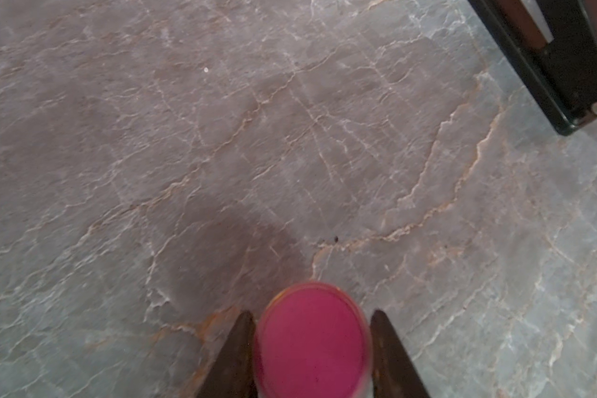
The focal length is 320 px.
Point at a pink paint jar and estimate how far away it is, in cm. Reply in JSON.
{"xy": [312, 336], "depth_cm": 8.2}
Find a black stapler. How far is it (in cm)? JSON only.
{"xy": [581, 77], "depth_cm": 16.8}
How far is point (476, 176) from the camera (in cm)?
16.3
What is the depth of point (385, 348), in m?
0.078
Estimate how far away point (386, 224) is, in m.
0.145
